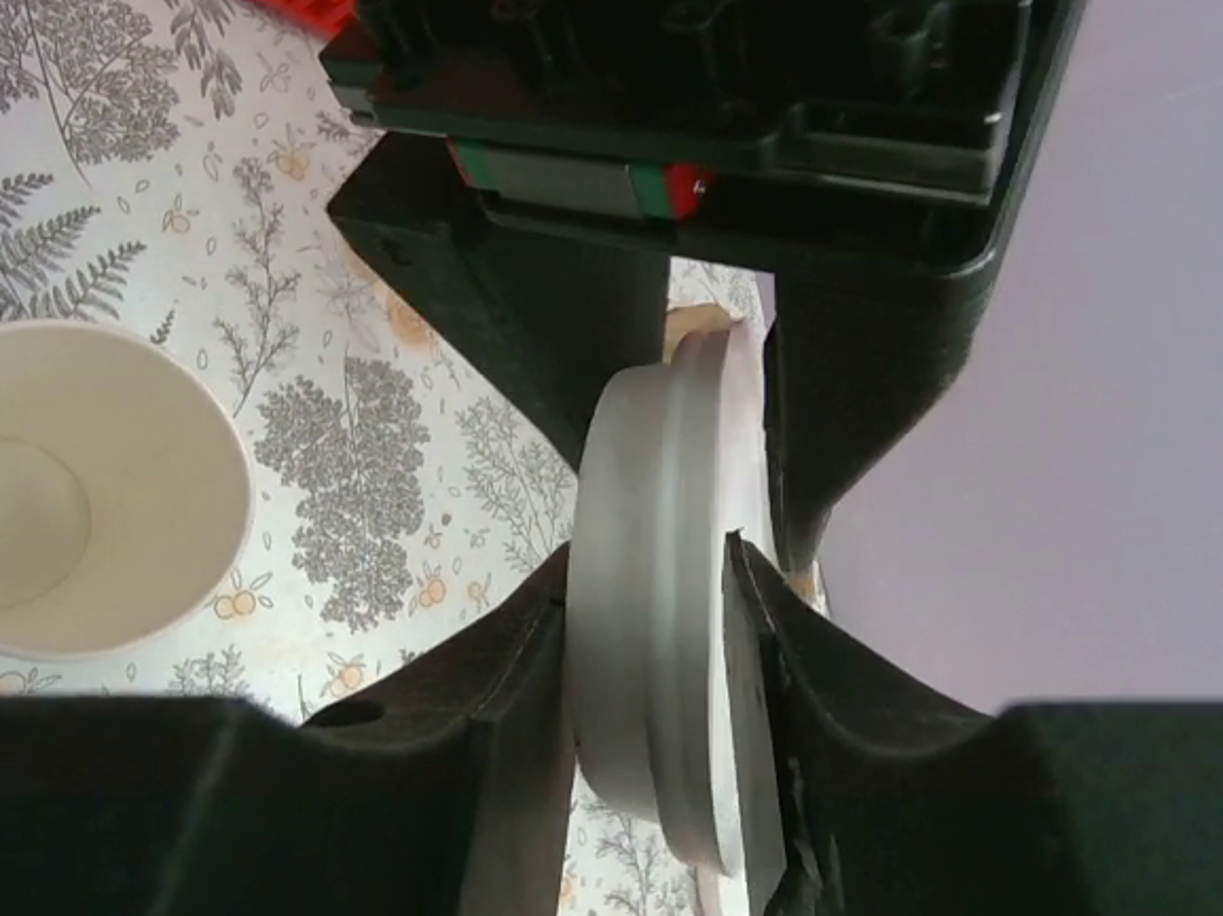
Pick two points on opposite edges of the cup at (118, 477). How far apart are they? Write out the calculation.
Physical span: about 8.7 cm
Endpoints: (118, 331), (118, 648)
Apparent span = 648 - 331 = 317 px
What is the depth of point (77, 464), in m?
0.305
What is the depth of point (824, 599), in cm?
72.8
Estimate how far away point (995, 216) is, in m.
0.081
